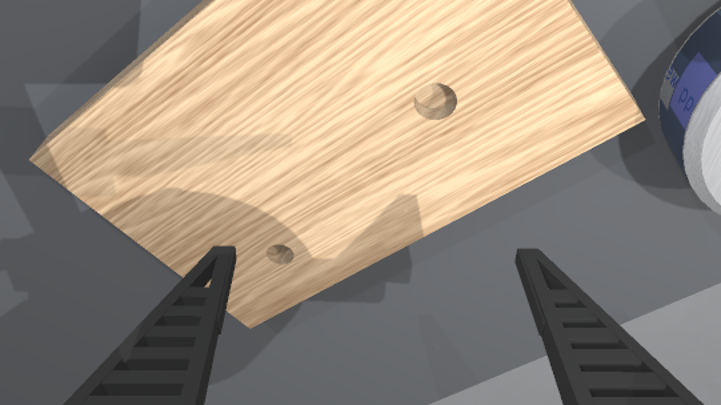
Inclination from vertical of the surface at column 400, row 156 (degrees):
90
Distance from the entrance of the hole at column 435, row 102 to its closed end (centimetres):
0.8
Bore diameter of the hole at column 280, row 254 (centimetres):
1.2
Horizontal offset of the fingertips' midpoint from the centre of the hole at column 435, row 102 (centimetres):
1.7
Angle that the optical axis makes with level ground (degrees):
50
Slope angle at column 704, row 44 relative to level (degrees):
90
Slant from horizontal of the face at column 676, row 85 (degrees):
90
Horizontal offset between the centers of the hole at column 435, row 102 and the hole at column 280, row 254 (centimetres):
9.7
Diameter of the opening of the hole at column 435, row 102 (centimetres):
1.5
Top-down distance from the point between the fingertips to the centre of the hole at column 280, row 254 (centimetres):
8.4
